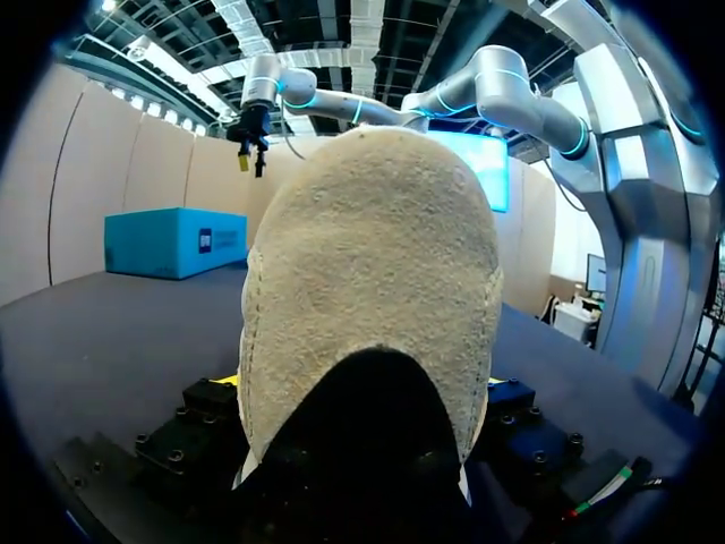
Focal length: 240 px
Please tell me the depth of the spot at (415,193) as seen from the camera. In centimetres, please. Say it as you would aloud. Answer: six centimetres
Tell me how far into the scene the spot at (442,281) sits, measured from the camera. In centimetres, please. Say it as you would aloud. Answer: six centimetres
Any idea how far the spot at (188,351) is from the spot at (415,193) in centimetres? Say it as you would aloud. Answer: twenty centimetres
